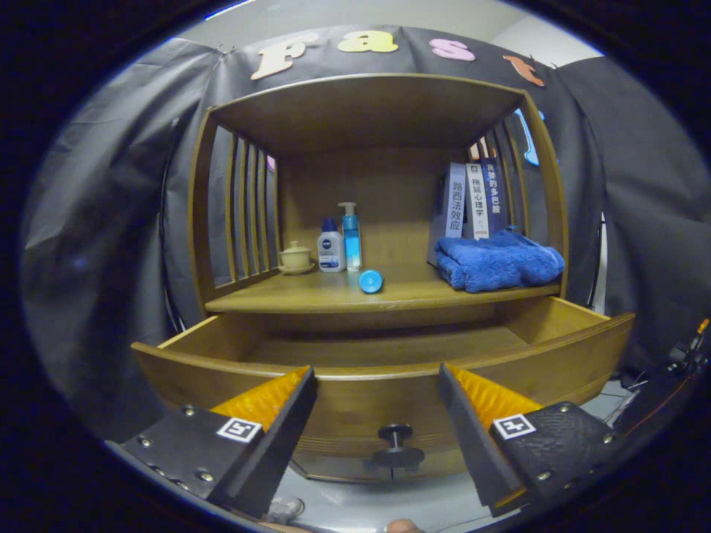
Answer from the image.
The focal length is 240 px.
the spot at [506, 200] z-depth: 412 mm.
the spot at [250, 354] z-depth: 394 mm.
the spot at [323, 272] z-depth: 603 mm.
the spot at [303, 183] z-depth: 657 mm.
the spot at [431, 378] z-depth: 144 mm.
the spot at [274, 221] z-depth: 654 mm.
